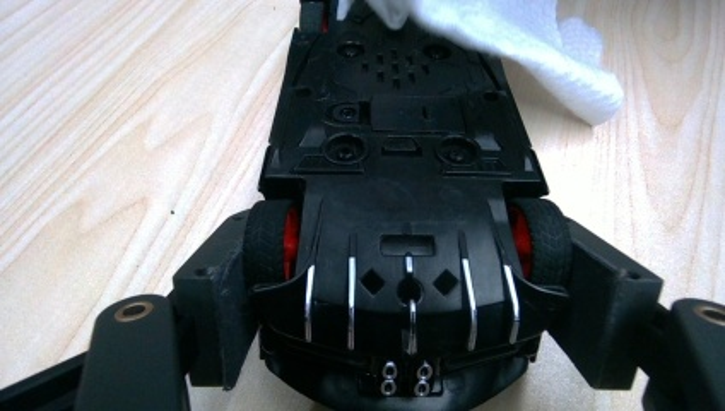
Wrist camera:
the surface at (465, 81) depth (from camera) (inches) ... 3.8
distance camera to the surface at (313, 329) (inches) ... 2.5
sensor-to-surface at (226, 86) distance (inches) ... 6.1
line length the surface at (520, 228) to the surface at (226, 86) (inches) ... 5.2
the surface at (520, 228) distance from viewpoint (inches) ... 2.9
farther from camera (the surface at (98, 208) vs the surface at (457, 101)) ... surface at (98, 208)
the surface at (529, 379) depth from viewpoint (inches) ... 3.9
